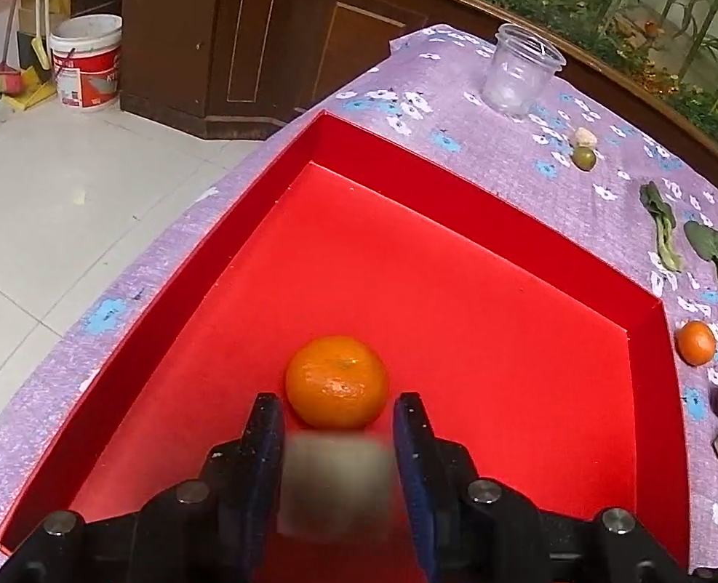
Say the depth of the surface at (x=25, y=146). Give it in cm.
121.1

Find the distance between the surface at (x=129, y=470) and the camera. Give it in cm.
11.9

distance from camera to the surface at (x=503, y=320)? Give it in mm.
217

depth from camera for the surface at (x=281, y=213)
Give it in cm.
21.0

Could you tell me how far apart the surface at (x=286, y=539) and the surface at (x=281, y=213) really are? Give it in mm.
145

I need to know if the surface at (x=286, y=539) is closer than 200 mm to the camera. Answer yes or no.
yes

